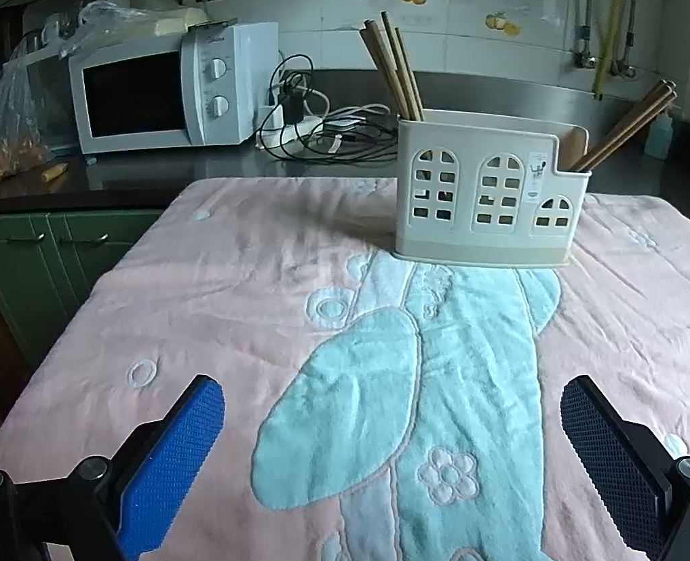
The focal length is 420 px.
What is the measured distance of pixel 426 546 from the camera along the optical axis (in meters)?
0.19

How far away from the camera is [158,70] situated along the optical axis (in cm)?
70.8

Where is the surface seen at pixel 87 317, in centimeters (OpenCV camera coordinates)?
(-25.2, 3.9, 35.0)

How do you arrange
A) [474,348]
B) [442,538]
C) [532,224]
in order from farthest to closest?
[532,224] → [474,348] → [442,538]

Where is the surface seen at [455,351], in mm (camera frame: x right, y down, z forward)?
(85, 55, 315)

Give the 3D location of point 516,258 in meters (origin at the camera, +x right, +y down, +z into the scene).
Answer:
(0.175, -0.021, 0.402)

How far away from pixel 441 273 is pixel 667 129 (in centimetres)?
91.9

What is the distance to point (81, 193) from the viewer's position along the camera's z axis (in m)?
0.69

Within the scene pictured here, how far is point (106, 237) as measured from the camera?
72.5 cm

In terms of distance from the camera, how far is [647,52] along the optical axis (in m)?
0.83

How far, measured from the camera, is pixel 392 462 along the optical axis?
24.0 centimetres

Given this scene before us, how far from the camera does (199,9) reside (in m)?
0.85

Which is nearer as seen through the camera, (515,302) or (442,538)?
(442,538)

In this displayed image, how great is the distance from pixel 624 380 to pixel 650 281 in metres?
0.18

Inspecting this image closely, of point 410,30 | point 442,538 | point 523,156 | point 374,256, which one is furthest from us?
point 410,30

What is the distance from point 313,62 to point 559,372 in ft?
3.30

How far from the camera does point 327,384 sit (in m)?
0.29

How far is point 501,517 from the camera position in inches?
7.92

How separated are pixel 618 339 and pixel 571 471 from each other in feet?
0.49

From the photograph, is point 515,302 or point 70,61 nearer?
point 515,302

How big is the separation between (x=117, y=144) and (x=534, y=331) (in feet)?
2.95

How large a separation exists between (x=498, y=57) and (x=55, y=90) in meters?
1.19

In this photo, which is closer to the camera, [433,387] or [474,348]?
[433,387]
